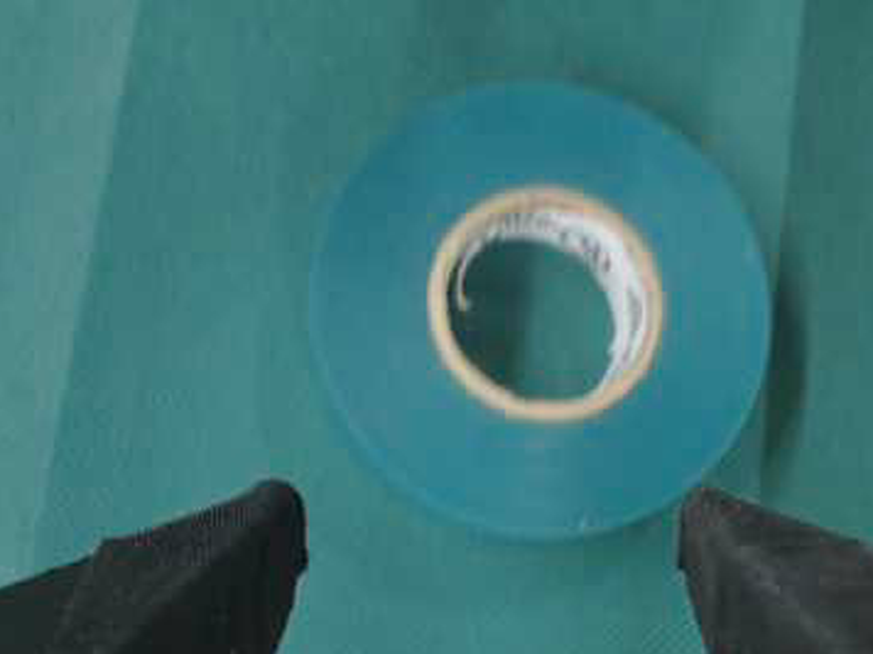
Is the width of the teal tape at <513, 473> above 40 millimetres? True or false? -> True.
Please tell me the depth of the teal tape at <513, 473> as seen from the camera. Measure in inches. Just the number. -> 9.4
